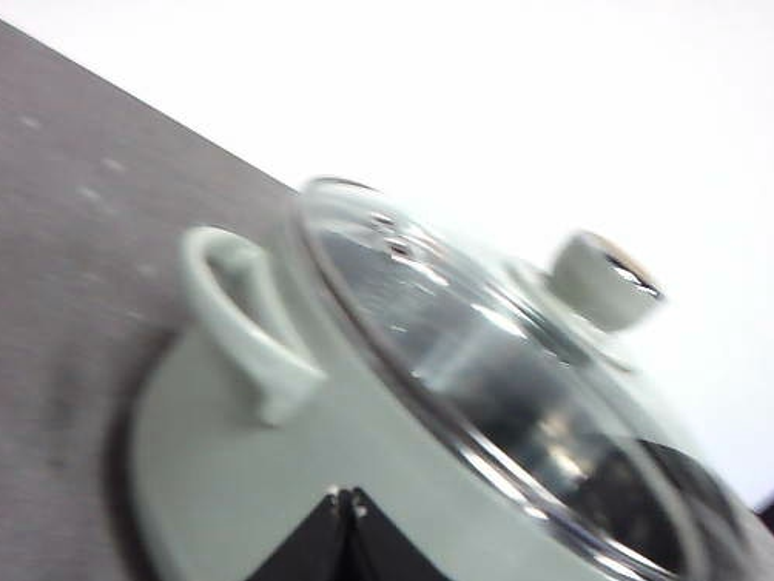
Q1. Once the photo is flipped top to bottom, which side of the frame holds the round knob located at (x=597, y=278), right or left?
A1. right

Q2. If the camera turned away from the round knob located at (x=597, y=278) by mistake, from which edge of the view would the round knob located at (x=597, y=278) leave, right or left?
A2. right

